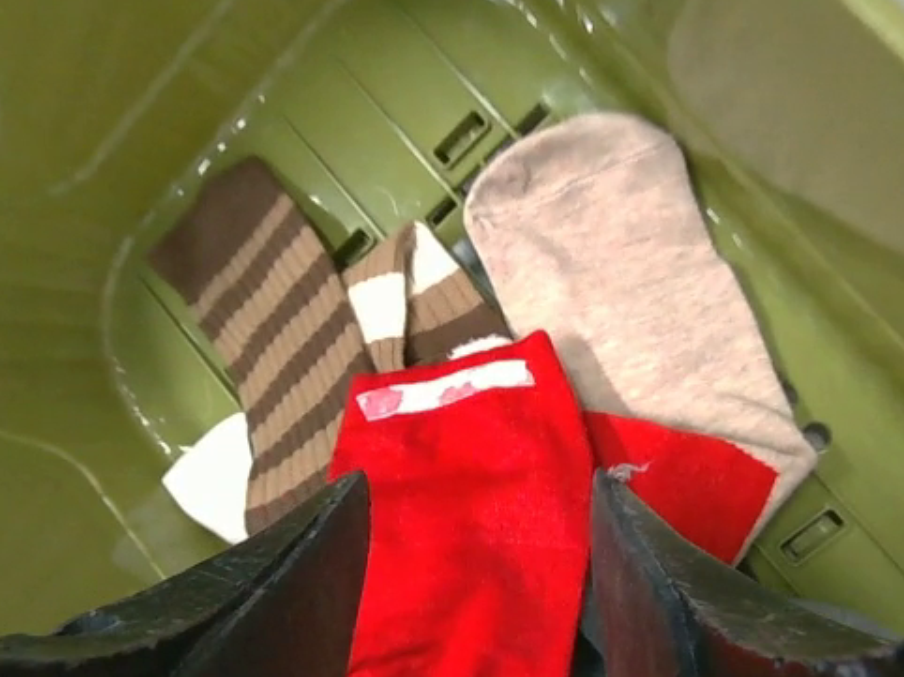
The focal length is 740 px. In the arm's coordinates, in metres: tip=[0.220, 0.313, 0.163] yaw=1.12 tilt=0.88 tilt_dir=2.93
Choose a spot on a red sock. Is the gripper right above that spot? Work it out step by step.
Red sock: at (702, 482)
Going straight down, the gripper lands at: (554, 455)
Error right in the image ≈ 0.041 m
Error up in the image ≈ -0.010 m
Image right, in the arm's axes = (cos(yaw), sin(yaw)) = (cos(1.12), sin(1.12)) = (0.436, 0.900)
Image up, in the arm's axes = (-sin(yaw), cos(yaw)) = (-0.900, 0.436)
Move = error right * image right + error up * image up = 0.041 * (0.436, 0.900) + (-0.010) * (-0.900, 0.436) = (0.027, 0.033) m
Goal = tip + move = (0.220, 0.313) + (0.027, 0.033) = (0.247, 0.346) m
Length of the move = sqrt(0.027^2 + 0.033^2) = 0.043 m
Lined up (within 0.02 m)? 0.043 >= 0.02, so no
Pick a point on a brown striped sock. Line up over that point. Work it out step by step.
Brown striped sock: at (252, 270)
Going straight down, the gripper lands at: (554, 455)
Error right in the image ≈ -0.133 m
Error up in the image ≈ 0.066 m
Image right, in the arm's axes = (cos(yaw), sin(yaw)) = (cos(1.12), sin(1.12)) = (0.436, 0.900)
Image up, in the arm's axes = (-sin(yaw), cos(yaw)) = (-0.900, 0.436)
Move = error right * image right + error up * image up = -0.133 * (0.436, 0.900) + 0.066 * (-0.900, 0.436) = (-0.117, -0.091) m
Goal = tip + move = (0.220, 0.313) + (-0.117, -0.091) = (0.103, 0.222) m
Length of the move = sqrt((-0.117)^2 + (-0.091)^2) = 0.148 m
Lined up before moving (within 0.02 m)? 0.148 >= 0.02, so no
